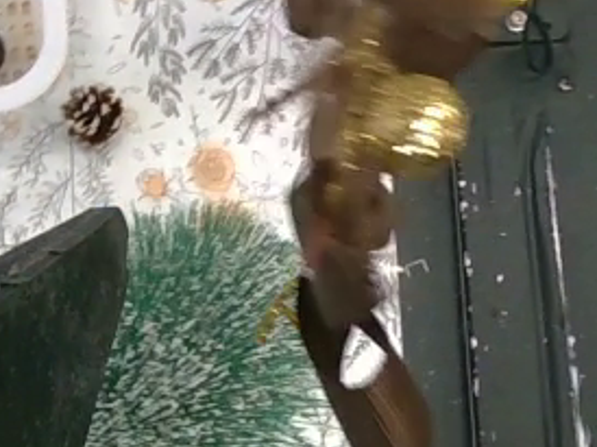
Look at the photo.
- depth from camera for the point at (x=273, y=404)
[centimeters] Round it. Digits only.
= 53
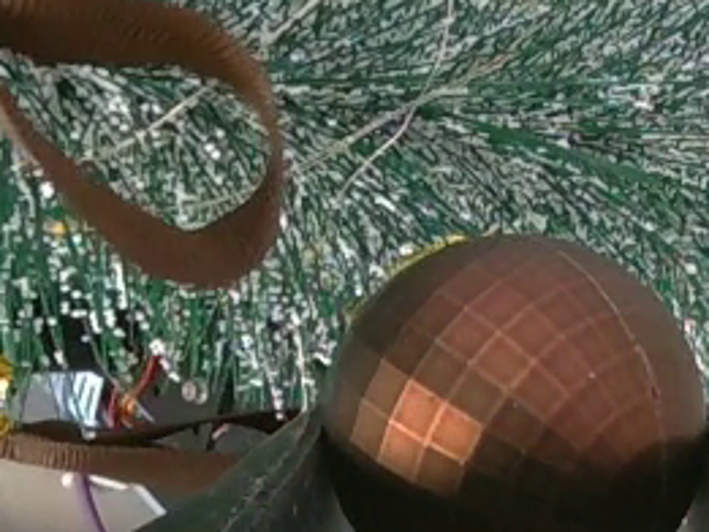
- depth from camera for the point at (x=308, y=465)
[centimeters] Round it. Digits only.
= 12
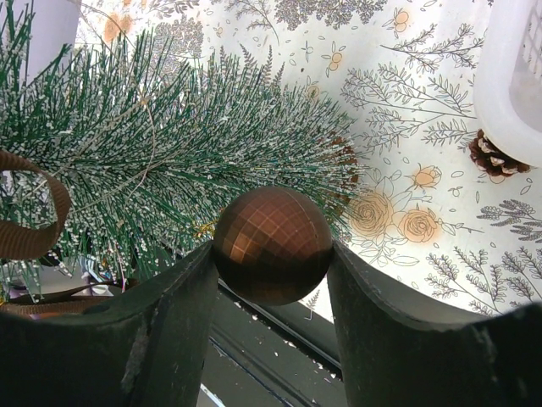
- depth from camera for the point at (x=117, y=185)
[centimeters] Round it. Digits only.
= 15
